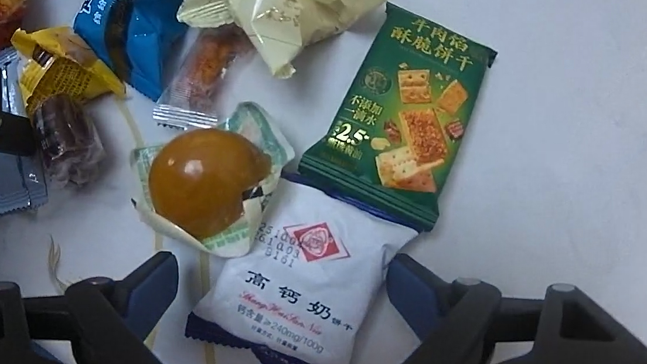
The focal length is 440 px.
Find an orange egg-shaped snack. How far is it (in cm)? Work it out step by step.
Position in the image: (203, 173)
Edges: (174, 223), (233, 133)
Span in pixels = sqrt((233 - 174)^2 + (223 - 133)^2) = 108 px
Actual span ≈ 3.8 cm
Depth = focal length * actual span / span in pixels = 440 * 3.8 / 108 = 15.5 cm
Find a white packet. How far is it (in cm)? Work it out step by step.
Position in the image: (297, 298)
Edges: (245, 255), (365, 315)
Span in pixels = sqrt((365 - 245)^2 + (315 - 255)^2) = 134 px
Actual span ≈ 4.8 cm
Depth = focal length * actual span / span in pixels = 440 * 4.8 / 134 = 15.8 cm
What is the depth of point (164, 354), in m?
0.165
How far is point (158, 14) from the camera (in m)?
0.176
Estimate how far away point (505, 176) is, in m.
0.164
